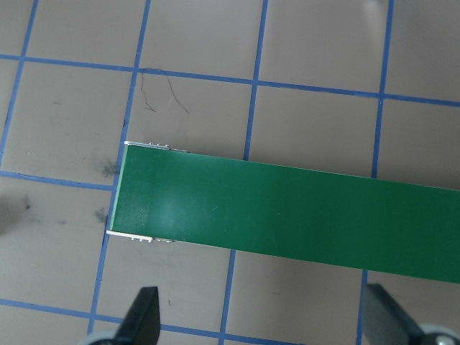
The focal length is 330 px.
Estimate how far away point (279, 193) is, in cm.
55.3
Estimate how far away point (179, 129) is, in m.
0.650
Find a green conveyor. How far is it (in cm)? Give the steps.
Pixel: (398, 228)
Edge pixels: (284, 256), (297, 168)
Span in pixels = sqrt((297 - 284)^2 + (256 - 168)^2) = 89 px
Actual span ≈ 14.6 cm
Depth = focal length * actual span / span in pixels = 330 * 14.6 / 89 = 54.1 cm
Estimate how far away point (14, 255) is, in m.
0.631
